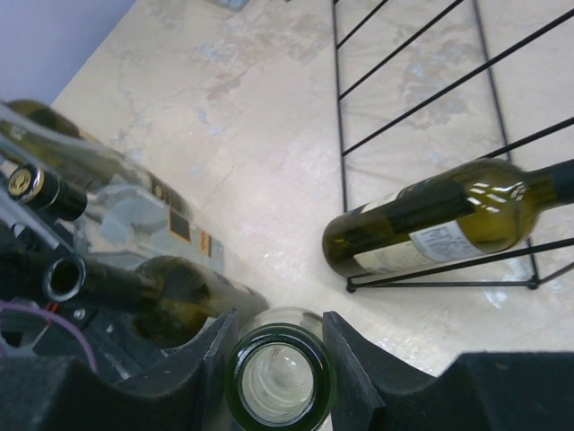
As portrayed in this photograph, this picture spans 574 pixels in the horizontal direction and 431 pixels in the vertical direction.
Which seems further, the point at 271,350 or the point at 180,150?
the point at 180,150

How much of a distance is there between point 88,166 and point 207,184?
19.2 cm

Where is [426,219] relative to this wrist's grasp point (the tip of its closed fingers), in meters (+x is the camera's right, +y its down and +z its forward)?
(0.114, -0.035, 0.165)

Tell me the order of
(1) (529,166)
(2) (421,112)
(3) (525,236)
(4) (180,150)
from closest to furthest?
(3) (525,236) → (1) (529,166) → (2) (421,112) → (4) (180,150)

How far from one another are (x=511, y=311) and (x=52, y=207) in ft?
1.455

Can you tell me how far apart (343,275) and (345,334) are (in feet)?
1.080

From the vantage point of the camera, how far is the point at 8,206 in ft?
2.095

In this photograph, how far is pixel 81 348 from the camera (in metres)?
0.514

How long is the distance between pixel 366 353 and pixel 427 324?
372 mm

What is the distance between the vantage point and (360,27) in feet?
1.899

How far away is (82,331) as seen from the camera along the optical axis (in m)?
0.523

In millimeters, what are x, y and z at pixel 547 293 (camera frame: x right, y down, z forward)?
(277, 82, 409)

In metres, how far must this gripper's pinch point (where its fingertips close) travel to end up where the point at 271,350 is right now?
0.034

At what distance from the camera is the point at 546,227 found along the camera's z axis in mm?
429

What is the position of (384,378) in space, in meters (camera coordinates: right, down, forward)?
(0.019, 0.032, 0.075)

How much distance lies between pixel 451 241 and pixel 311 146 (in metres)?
0.279

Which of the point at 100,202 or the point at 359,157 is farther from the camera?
the point at 359,157

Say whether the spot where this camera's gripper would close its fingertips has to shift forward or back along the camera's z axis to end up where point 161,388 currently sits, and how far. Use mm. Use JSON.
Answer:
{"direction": "back", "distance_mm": 77}

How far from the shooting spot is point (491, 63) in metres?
0.495

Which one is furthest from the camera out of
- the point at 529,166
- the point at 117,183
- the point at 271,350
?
the point at 529,166

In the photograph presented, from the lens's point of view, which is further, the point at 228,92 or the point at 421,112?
the point at 228,92

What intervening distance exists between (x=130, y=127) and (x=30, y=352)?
1.181 ft

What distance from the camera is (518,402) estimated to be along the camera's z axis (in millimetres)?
33

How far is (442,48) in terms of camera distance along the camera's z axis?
0.534m

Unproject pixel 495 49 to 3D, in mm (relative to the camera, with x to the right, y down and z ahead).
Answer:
(276, -219, 513)

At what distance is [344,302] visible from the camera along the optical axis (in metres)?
0.458

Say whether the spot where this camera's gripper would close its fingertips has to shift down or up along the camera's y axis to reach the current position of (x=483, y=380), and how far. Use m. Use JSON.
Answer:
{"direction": "up", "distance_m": 0.022}
